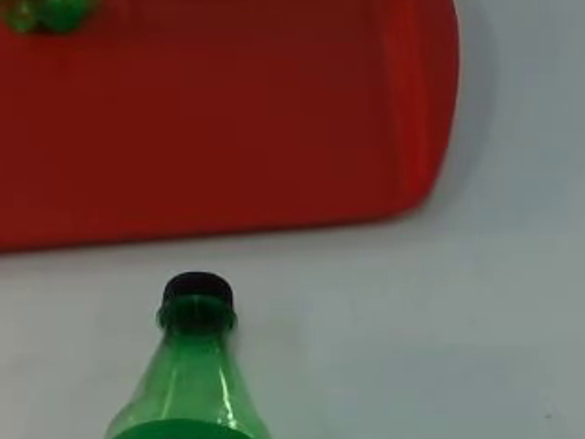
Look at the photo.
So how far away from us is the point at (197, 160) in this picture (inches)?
Roughly 22.2 in from the viewpoint.

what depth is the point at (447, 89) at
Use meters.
Estimated at 0.570 m.

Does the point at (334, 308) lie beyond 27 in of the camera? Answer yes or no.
no

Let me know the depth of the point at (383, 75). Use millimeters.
Around 598 mm.

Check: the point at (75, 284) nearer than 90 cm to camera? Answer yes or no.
yes

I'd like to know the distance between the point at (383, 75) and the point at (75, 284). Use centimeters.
They're about 19.4 cm apart.

